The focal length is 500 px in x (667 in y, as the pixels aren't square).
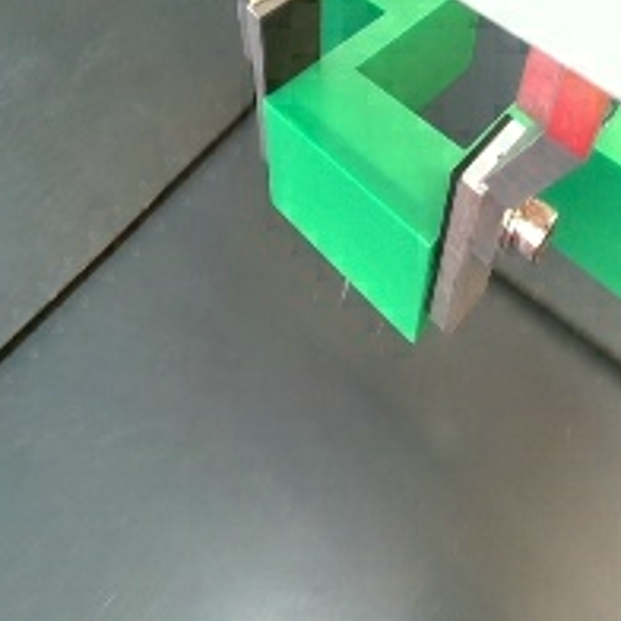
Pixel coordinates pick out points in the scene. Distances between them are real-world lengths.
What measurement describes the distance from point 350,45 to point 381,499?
164 mm

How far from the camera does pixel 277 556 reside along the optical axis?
245 mm

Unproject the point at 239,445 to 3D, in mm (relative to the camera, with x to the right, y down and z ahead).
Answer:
(-39, 55, 273)

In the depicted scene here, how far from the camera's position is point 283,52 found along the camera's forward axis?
0.503ft

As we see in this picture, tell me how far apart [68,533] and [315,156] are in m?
0.21

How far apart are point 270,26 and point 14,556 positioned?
24.1 centimetres

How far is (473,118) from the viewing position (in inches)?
11.65

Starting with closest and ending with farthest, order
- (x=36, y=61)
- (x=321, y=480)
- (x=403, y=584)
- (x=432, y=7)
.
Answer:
(x=432, y=7)
(x=403, y=584)
(x=321, y=480)
(x=36, y=61)

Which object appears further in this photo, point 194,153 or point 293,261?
point 194,153

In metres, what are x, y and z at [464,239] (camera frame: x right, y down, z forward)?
(0.036, -0.013, 0.115)

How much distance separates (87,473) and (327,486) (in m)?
0.13

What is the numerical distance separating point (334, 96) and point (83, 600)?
0.22 m

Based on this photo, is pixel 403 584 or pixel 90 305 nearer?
pixel 403 584

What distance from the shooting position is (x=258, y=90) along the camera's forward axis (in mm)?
160

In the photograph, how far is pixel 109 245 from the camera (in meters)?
0.34

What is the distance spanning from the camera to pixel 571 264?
271 mm

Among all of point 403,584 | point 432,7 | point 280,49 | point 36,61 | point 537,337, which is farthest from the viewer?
point 36,61

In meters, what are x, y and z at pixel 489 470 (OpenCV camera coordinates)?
(0.092, 0.062, 0.251)

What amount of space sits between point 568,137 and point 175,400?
0.24m

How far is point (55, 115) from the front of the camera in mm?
317

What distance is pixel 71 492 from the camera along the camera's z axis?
0.891 feet

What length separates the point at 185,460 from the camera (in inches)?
10.72

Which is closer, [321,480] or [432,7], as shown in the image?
[432,7]
